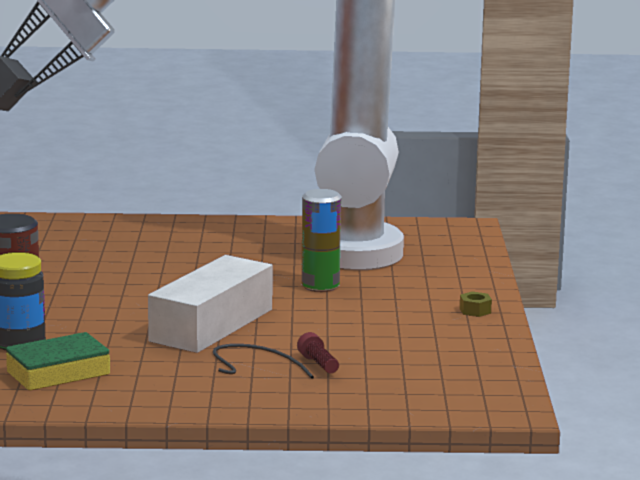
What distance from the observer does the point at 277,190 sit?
5.246 m

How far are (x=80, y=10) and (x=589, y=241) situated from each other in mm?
2453

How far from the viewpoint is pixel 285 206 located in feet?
16.754

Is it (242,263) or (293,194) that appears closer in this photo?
(242,263)

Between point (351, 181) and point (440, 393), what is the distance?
0.472 metres

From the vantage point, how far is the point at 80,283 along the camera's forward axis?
2.580 metres

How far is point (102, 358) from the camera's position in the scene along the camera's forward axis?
2263 mm

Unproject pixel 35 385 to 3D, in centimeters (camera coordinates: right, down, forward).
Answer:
(-33.8, 17.3, 222.5)

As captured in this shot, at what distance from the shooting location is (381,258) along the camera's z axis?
8.683ft

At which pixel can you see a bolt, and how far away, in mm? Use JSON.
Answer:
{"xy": [317, 352], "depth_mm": 2293}

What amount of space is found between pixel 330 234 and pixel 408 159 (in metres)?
1.881

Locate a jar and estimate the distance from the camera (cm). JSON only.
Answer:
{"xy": [21, 300], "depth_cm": 231.4}

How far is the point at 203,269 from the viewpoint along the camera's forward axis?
2451 millimetres

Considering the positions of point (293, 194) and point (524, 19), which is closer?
point (524, 19)

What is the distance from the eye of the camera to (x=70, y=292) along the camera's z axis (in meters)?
2.546

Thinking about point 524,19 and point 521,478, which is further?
point 524,19

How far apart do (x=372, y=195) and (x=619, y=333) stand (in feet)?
5.759

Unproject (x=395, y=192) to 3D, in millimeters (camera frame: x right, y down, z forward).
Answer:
(178, -112, 4420)

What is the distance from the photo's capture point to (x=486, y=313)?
2485 millimetres
